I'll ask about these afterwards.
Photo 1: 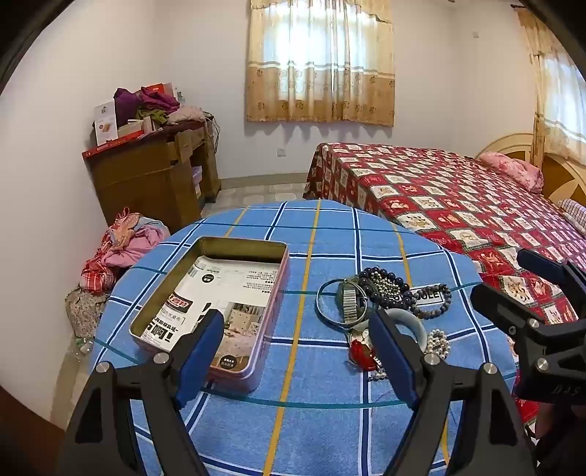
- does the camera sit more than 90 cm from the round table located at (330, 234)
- No.
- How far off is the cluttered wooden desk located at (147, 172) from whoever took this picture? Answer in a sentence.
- The camera is separated from the cluttered wooden desk located at (147, 172) by 96.3 cm.
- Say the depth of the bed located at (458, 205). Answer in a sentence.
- The camera is separated from the bed located at (458, 205) by 54.8 cm.
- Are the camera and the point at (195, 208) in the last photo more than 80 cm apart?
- Yes.
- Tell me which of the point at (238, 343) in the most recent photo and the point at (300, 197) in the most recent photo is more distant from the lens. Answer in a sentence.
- Checking the point at (238, 343) in the most recent photo against the point at (300, 197) in the most recent photo, the farther from the camera turns out to be the point at (300, 197) in the most recent photo.
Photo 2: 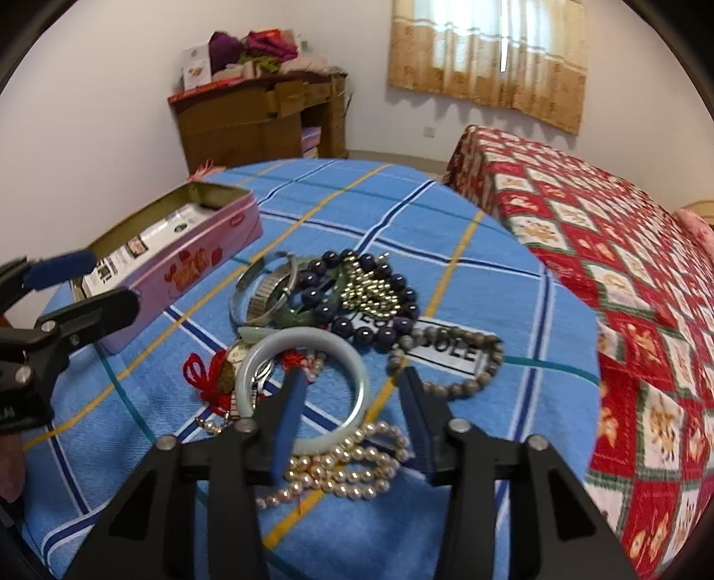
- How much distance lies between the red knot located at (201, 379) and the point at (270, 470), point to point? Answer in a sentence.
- The estimated distance from the point at (270, 470) to the red knot located at (201, 379) is 9.8 cm.
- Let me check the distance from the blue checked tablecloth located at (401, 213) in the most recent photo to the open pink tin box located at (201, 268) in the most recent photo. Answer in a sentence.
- Measured point to point, the blue checked tablecloth located at (401, 213) in the most recent photo and the open pink tin box located at (201, 268) in the most recent photo are 20.1 cm apart.
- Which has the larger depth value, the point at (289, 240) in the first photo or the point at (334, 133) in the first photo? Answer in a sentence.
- For the point at (289, 240) in the first photo versus the point at (334, 133) in the first photo, the deeper object is the point at (334, 133) in the first photo.
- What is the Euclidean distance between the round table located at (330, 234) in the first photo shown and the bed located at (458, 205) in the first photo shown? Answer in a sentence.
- The estimated distance from the bed located at (458, 205) in the first photo shown to the round table located at (330, 234) in the first photo shown is 47.3 cm.
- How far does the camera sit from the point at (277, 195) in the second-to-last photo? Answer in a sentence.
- From the look of it, the point at (277, 195) in the second-to-last photo is 209.6 cm from the camera.
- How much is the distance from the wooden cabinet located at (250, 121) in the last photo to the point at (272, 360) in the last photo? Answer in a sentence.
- The point at (272, 360) in the last photo lies at a distance from the wooden cabinet located at (250, 121) in the last photo of about 122.8 cm.
